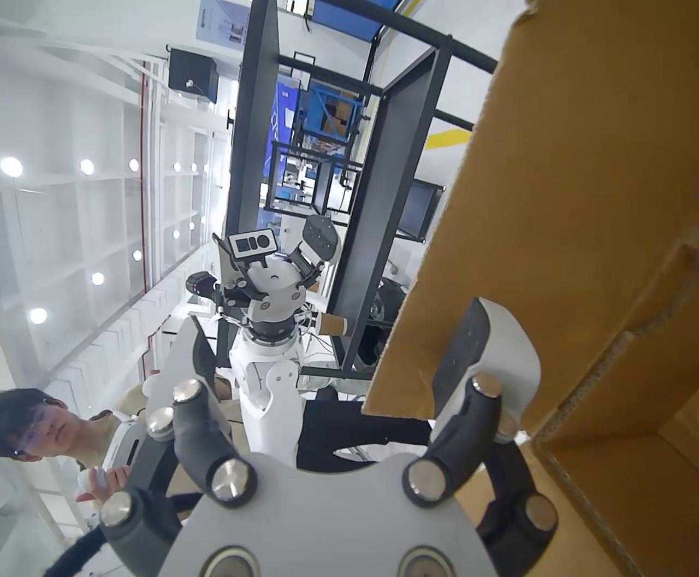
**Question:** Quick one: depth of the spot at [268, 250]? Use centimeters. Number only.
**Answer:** 36.2

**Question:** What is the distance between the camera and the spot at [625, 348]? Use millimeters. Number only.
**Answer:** 130

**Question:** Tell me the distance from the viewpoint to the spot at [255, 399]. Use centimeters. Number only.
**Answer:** 38.0

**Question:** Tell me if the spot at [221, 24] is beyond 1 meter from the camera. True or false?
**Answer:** True.

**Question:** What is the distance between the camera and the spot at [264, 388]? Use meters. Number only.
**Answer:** 0.377

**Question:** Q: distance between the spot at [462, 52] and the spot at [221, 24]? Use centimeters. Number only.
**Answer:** 322.8

